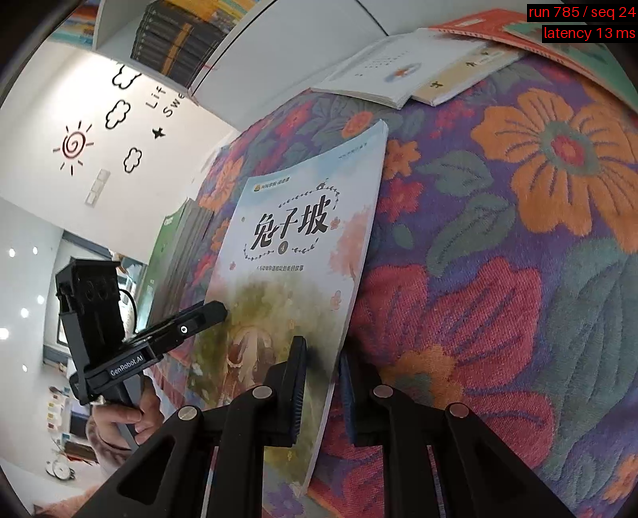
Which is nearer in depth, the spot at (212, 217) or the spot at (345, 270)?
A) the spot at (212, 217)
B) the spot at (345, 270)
B
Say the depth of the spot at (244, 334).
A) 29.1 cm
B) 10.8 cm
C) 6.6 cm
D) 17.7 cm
D
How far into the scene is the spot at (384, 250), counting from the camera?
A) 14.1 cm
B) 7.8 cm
A
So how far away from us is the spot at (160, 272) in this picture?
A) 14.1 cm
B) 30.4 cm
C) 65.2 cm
B
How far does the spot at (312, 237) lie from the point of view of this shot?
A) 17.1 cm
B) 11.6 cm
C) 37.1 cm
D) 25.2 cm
A
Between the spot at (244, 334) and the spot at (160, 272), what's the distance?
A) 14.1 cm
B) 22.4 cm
B
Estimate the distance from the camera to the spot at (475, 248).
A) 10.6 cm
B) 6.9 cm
A
